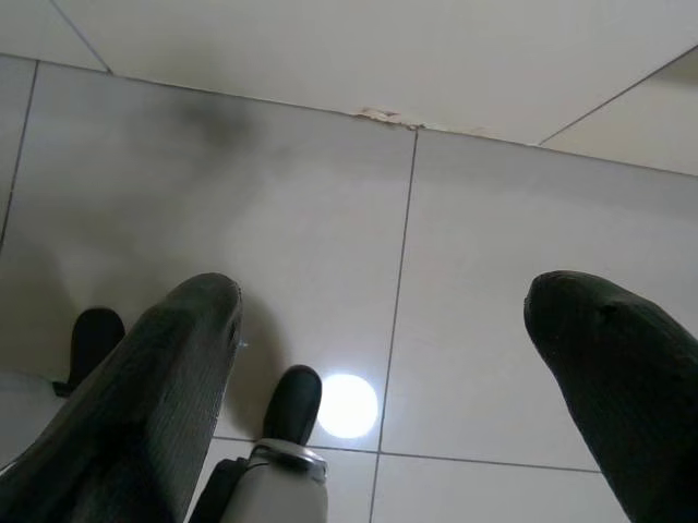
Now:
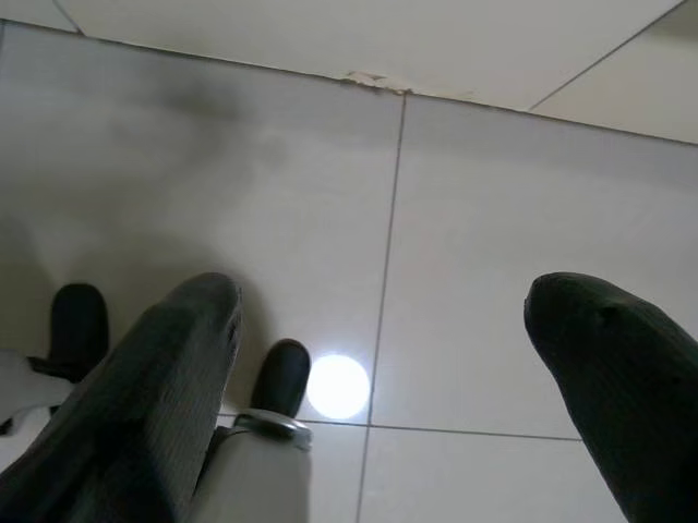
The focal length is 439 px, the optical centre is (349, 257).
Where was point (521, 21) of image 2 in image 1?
[531, 67]
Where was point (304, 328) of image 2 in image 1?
[317, 355]
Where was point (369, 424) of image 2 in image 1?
[379, 451]
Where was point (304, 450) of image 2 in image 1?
[320, 482]
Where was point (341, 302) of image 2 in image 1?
[353, 329]
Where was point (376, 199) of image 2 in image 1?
[388, 229]
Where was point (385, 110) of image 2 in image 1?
[398, 143]
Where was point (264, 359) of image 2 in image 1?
[276, 385]
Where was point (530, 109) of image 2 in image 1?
[540, 144]
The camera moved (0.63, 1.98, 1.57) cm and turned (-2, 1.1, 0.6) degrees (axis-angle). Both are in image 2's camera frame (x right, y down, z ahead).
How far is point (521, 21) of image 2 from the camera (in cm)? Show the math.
In image 1: (531, 67)
Lens distortion: small
With the camera's turn undone = (531, 67) rotated by (2, -1.1, -0.6) degrees = (522, 48)
Disparity in y = 48 - 21 = 27 px
Pixels from centre = 48 - 257 = -209 px
Depth = (focal length * move down - pixels from centre * move ahead) / disparity = (439 * 1.98 - (-209) * 1.57) / 27 = (869.22 - (-328.13)) / 27 = 1197.35 / 27 = 44.3 cm
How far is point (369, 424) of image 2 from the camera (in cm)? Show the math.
In image 1: (379, 451)
Lens distortion: small
With the camera's turn undone = (379, 451) rotated by (2, -1.1, -0.6) degrees = (372, 432)
Disparity in y = 432 - 424 = 8 px, too small to triangulate
Depth ~ 66.5 cm
